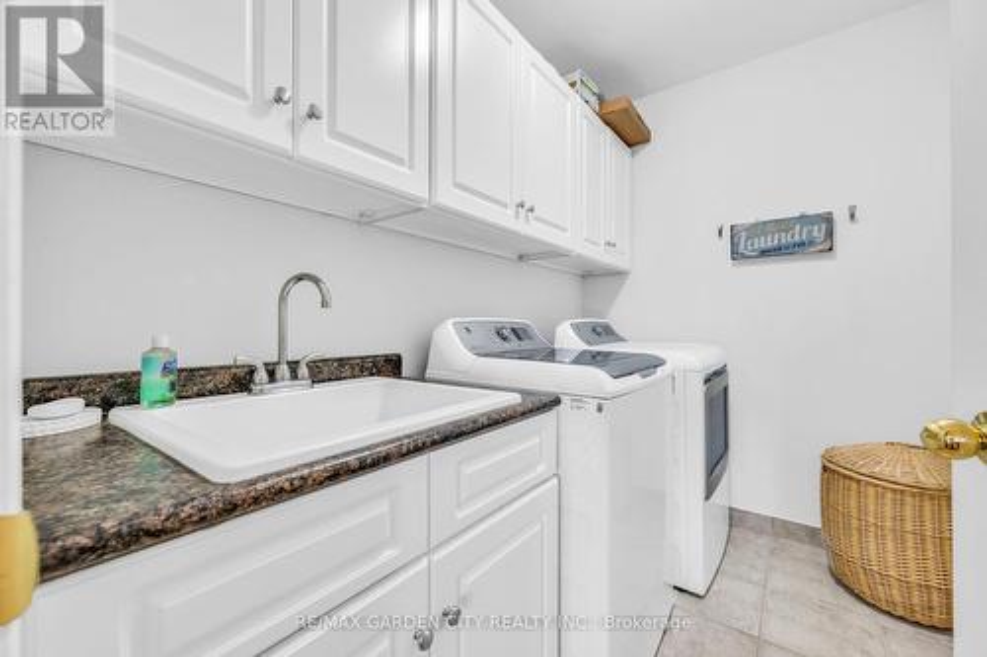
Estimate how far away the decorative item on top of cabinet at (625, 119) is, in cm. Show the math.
Edges: (609, 98), (639, 146)
True size ≈ 31.7 cm
Size in the image = √((639 − 609)² + (146 − 98)²) = 57 px
Focal length ≈ 400 px
Distance = focal length × true size ÷ size in the image = 400 × 31.7 ÷ 57 = 222.5 cm
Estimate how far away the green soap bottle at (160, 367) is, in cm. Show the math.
Edges: (159, 335), (156, 407)
True size ≈ 15.6 cm
Size in the image = √((159 − 156)² + (407 − 335)²) = 72 px
Distance = focal length × true size ÷ size in the image = 400 × 15.6 ÷ 72 = 86.7 cm
